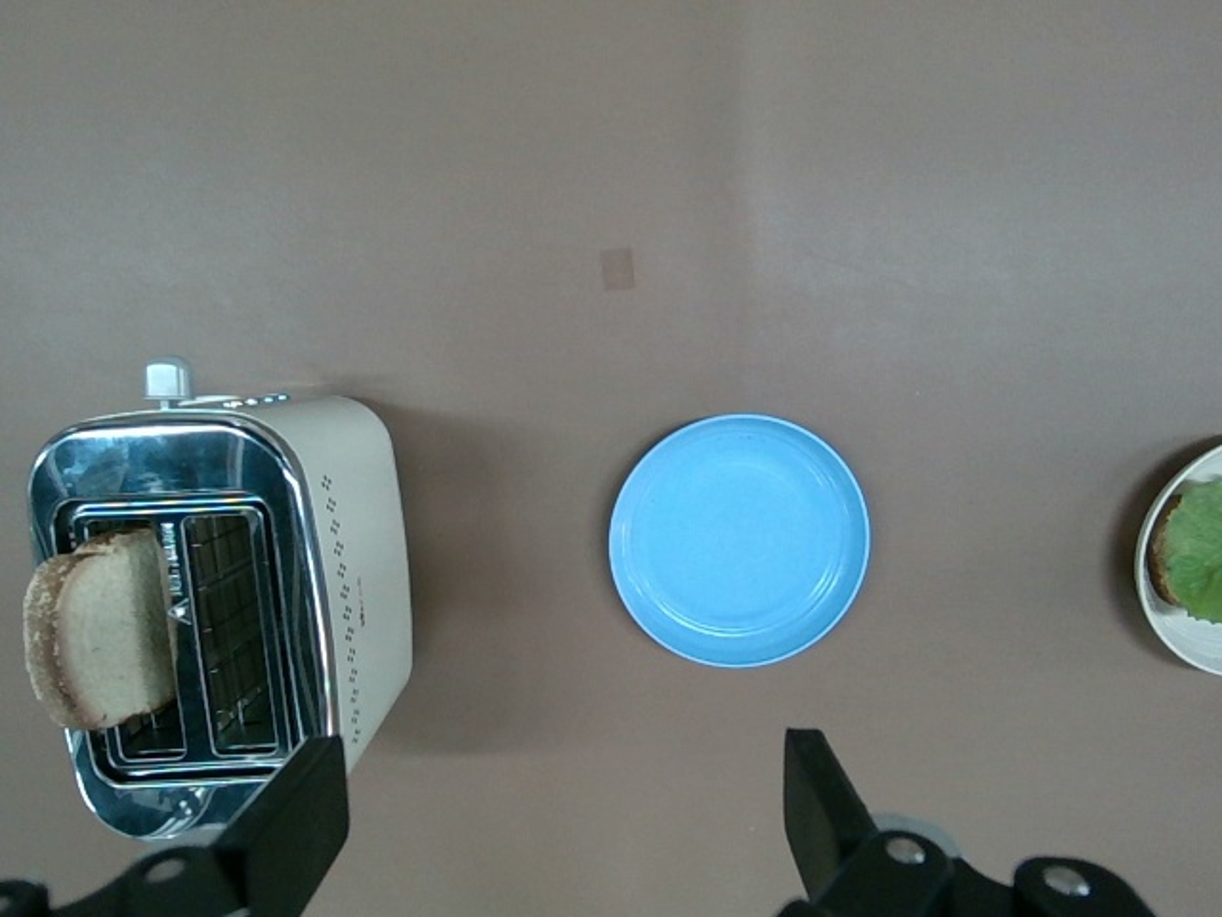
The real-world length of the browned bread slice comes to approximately 99 mm.
